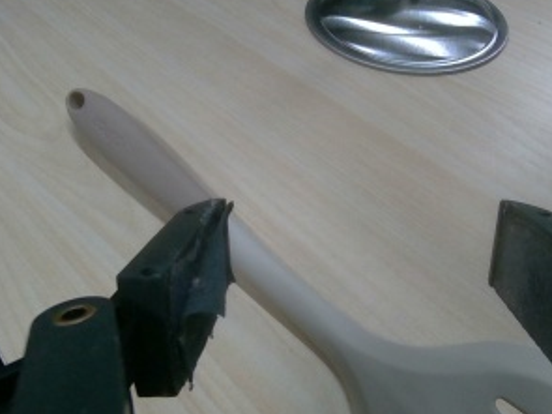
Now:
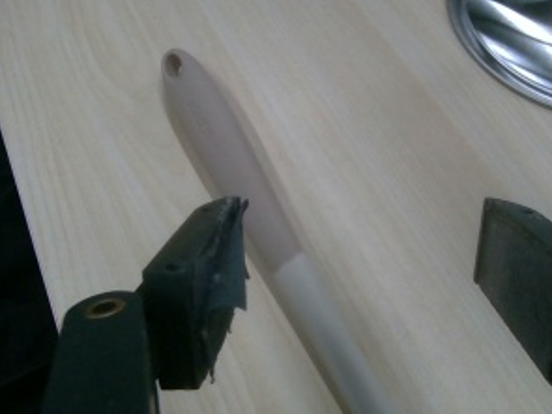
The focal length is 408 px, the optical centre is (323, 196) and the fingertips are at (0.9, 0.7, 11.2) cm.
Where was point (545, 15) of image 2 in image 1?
[385, 16]
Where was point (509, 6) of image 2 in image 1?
[357, 16]
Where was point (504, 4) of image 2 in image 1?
[353, 16]
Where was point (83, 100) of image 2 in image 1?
out of view
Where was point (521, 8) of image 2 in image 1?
[365, 15]
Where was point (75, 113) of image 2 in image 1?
out of view
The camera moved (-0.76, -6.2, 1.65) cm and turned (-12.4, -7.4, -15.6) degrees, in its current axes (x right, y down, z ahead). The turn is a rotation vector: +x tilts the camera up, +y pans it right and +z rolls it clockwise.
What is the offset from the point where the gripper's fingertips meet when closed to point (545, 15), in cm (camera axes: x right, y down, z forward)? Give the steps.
Same point in image 1: (385, 16)
Lens distortion: small
Corrected for the turn = (385, 16) rotated by (12.4, 7.4, 15.6) degrees = (520, -75)
Shift in y = -75 - 15 = -90 px
Pixels from centre = -75 - 196 = -271 px
Depth = (focal length × move down - pixels from centre × move ahead) / shift = (408 × (-6.2) - (-271) × 1.65) / (-90) = (-2529.6 - (-447.15)) / (-90) = -2082.45 / (-90) = 23.1 cm
Right of the camera = (x - centre x) × depth / focal length = (545 - 323) × 23.1 / 408 = 12.6 cm
Down from the camera = (y - centre y) × depth / focal length = (15 - 196) × 23.1 / 408 = -10.2 cm
From the fingertips = (right, down, depth) - fingertips = (12.6, -10.2, 23.1) - (0.9, 0.7, 11.2) = (11.7, -10.9, 11.9) cm
Would the fingertips close on that exact spot? no
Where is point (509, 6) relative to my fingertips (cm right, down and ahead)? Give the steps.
Same point in image 1: (357, 16)
Lens distortion: small
Corrected for the turn = (357, 16) rotated by (12.4, 7.4, 15.6) degrees = (487, -82)
Shift in y = -82 - 6 = -88 px
Pixels from centre = -82 - 196 = -278 px
Depth = (focal length × move down - pixels from centre × move ahead) / shift = (408 × (-6.2) - (-278) × 1.65) / (-88) = (-2529.6 - (-458.7)) / (-88) = -2070.9 / (-88) = 23.5 cm
Right of the camera ≈ 10.9 cm
Down from the camera ≈ -11.0 cm
From the fingertips = (right, down, depth) - fingertips = (10.9, -11.0, 23.5) - (0.9, 0.7, 11.2) = (10.0, -11.7, 12.3) cm
Would the fingertips close on that exact spot? no
